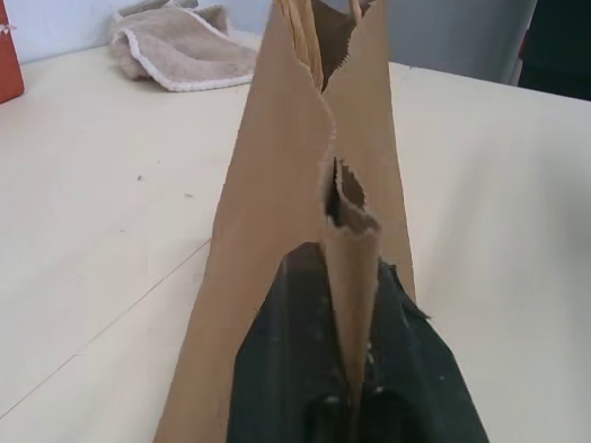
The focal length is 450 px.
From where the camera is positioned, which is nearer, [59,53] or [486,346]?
[486,346]

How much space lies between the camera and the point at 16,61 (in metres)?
0.451

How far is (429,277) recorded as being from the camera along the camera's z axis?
0.275 m

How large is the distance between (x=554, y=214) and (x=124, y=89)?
449 mm

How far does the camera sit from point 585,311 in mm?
260

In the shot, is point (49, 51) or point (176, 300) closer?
point (176, 300)

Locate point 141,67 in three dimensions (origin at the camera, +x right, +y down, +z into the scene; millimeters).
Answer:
(-177, -178, 510)

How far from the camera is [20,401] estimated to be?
19.3cm

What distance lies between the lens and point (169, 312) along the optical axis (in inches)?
9.53

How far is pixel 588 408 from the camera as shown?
0.208 meters

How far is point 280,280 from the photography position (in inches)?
2.82

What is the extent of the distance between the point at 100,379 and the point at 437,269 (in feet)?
0.654

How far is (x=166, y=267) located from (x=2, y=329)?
0.089 metres

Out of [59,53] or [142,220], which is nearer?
[142,220]

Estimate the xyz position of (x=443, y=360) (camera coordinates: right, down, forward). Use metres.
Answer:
(0.021, 0.020, 0.064)

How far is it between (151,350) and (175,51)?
1.392 feet

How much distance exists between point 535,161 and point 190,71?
1.257ft

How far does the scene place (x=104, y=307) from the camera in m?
0.242

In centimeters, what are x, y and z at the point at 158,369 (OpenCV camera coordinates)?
(-6.5, 7.1, 21.2)

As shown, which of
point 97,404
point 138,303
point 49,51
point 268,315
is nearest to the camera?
point 268,315

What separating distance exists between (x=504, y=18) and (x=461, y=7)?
0.134 m

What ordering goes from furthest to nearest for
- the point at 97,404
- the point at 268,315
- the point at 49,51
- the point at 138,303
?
the point at 49,51
the point at 138,303
the point at 97,404
the point at 268,315

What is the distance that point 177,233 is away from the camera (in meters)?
0.298
